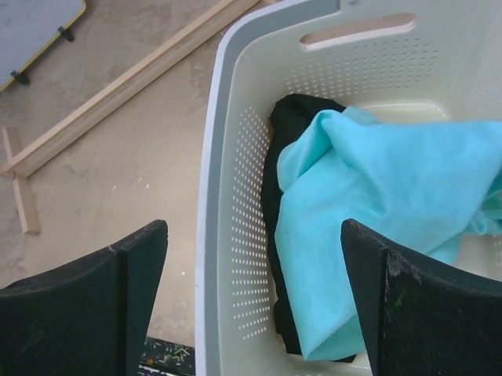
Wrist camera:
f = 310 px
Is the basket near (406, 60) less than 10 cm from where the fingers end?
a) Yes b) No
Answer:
b
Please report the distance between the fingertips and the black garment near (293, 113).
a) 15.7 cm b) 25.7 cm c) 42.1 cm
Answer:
b
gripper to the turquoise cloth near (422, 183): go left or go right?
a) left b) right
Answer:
b
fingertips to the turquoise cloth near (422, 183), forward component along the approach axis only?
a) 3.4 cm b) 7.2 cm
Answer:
b
